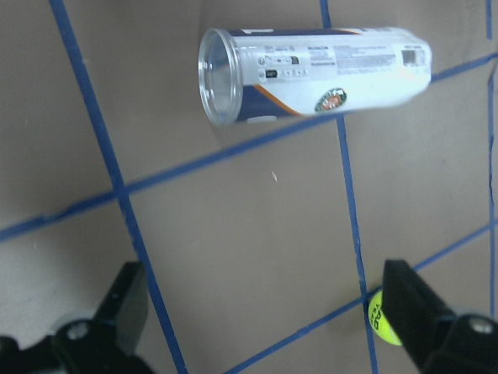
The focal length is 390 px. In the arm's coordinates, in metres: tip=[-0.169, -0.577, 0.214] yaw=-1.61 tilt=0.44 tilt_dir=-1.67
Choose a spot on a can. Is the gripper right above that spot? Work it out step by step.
Can: at (259, 74)
Going straight down, the gripper lands at: (151, 164)
Error right in the picture ≈ 0.072 m
Error up in the picture ≈ 0.076 m
Picture right, in the arm's axes = (cos(yaw), sin(yaw)) = (cos(-1.61), sin(-1.61)) = (-0.039, -0.999)
Picture up, in the arm's axes = (-sin(yaw), cos(yaw)) = (0.999, -0.039)
Move = error right × picture right + error up × picture up = 0.072 × (-0.039, -0.999) + 0.076 × (0.999, -0.039) = (0.073, -0.075) m
New position = tip + move = (-0.169, -0.577) + (0.073, -0.075) = (-0.096, -0.652) m
Length of the move = √(0.073² + (-0.075)²) = 0.105 m
Lined up (within 0.02 m)? 0.105 ≥ 0.02, so no
